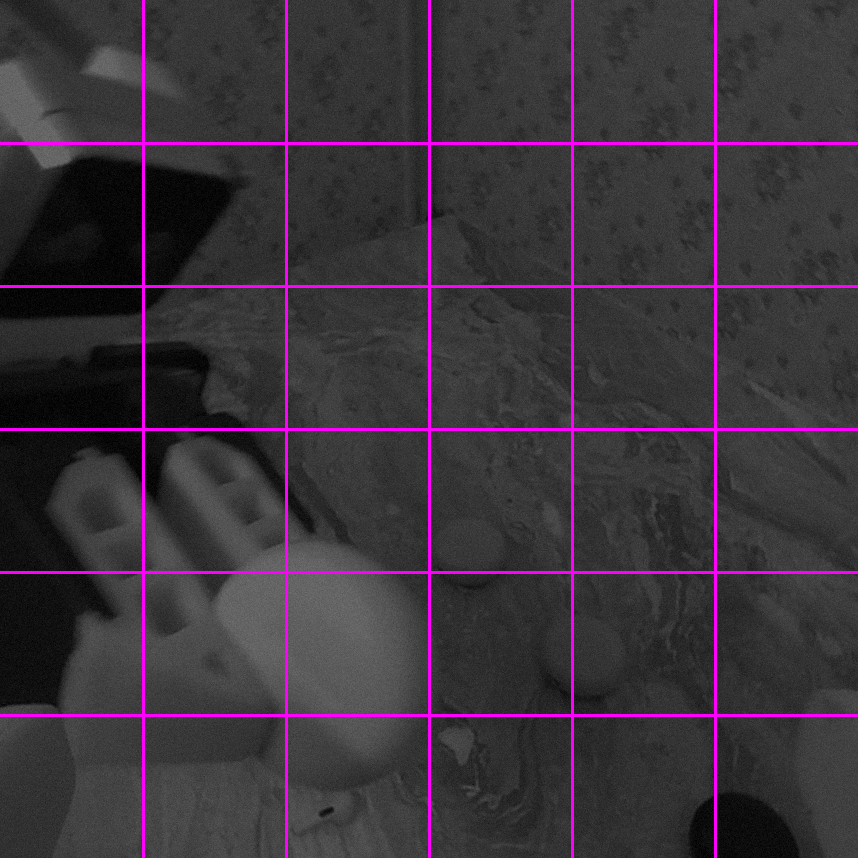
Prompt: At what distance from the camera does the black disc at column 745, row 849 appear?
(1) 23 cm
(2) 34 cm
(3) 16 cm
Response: (2)

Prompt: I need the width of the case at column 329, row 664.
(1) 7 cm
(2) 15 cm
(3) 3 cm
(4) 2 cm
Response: (3)

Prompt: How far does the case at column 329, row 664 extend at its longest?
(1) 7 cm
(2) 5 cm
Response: (2)

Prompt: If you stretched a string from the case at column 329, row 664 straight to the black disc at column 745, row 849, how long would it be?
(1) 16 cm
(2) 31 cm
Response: (2)

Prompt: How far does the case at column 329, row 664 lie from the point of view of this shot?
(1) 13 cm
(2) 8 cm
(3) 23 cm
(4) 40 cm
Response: (1)

